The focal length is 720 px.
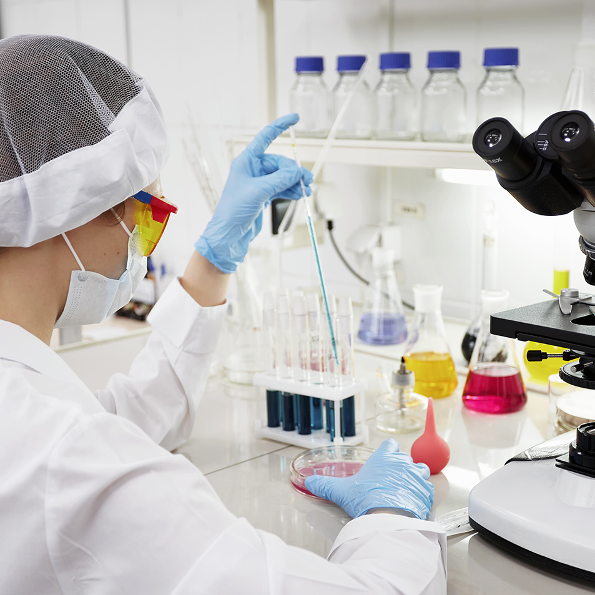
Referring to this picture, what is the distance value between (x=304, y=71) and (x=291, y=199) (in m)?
0.48

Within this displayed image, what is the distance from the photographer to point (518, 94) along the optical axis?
5.41 feet

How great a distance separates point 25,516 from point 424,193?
1634mm

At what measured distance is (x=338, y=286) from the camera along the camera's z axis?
8.23 feet

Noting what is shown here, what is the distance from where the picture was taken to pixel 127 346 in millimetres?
2023

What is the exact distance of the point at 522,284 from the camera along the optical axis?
1.96 m

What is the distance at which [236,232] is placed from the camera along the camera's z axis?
146 cm

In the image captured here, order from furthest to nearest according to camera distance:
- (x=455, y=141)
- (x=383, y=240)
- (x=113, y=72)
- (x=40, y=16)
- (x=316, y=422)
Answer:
(x=40, y=16) > (x=383, y=240) > (x=455, y=141) > (x=316, y=422) > (x=113, y=72)

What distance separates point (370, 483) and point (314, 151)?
0.97 meters

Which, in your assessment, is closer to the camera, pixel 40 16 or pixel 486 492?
pixel 486 492

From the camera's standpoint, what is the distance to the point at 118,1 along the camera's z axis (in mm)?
3246

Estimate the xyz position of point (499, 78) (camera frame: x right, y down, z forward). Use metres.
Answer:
(0.46, -0.50, 1.66)

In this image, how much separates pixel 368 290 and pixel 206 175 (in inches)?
22.6

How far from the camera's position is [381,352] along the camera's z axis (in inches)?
75.1

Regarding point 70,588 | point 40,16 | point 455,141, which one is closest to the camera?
point 70,588

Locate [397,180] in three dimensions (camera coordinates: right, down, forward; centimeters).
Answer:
(30, -36, 219)

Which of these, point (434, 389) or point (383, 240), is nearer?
point (434, 389)

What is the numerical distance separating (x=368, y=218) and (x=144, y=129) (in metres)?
1.46

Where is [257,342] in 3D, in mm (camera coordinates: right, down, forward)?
(-96, 109, 1747)

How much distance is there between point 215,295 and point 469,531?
68cm

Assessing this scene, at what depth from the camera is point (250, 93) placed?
2.74 m

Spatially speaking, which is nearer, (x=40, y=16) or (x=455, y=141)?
(x=455, y=141)

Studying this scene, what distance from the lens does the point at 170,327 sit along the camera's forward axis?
141cm
